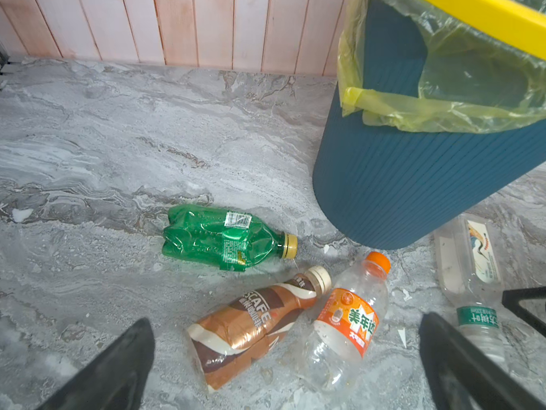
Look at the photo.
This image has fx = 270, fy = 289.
After giving the photo a quarter turn to the right, is the gripper below or above the brown bottle at (234, 337)?
below
To extend this photo's scene beyond the brown bottle at (234, 337), continuing away from the gripper, should I add canvas on the left or right edge?
left
